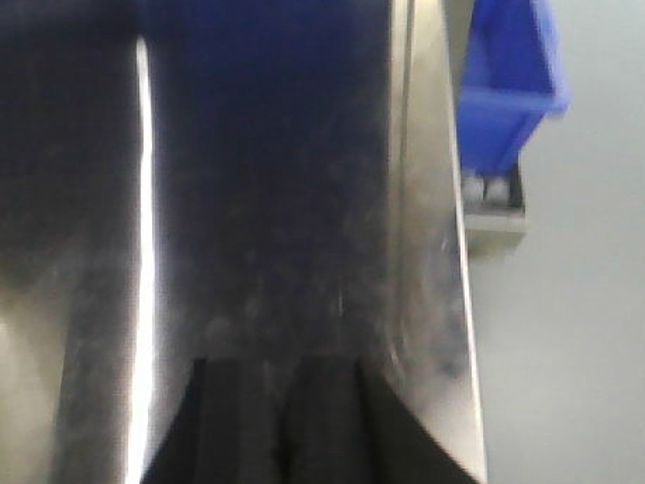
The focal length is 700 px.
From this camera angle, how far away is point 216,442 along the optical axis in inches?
3.57

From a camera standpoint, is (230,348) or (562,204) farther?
(562,204)

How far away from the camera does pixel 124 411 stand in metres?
0.266

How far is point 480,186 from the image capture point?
104.2 cm

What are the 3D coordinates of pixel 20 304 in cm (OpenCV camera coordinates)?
(-13.1, 2.7, 29.8)

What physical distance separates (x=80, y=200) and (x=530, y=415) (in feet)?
2.915

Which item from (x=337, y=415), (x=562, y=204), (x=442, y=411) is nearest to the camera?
(x=337, y=415)

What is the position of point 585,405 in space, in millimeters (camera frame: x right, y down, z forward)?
(384, 241, 1067)

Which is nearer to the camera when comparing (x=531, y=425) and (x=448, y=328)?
(x=448, y=328)

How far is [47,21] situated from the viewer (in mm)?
413

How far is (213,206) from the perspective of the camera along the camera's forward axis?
0.320 m

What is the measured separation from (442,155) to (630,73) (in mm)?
1298

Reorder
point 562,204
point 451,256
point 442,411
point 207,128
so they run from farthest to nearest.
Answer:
point 562,204
point 207,128
point 451,256
point 442,411

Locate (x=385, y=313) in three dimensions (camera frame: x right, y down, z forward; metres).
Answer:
(0.025, 0.028, 0.279)

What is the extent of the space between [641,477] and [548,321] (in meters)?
0.252

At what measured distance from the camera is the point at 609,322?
113.7 centimetres

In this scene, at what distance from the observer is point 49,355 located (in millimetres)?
282

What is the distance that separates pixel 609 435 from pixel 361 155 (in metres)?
0.874

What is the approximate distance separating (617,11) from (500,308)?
2.671ft

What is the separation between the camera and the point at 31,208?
1.075ft

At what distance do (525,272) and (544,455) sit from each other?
11.88 inches

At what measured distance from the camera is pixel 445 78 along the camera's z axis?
35.5cm

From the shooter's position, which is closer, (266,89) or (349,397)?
(349,397)
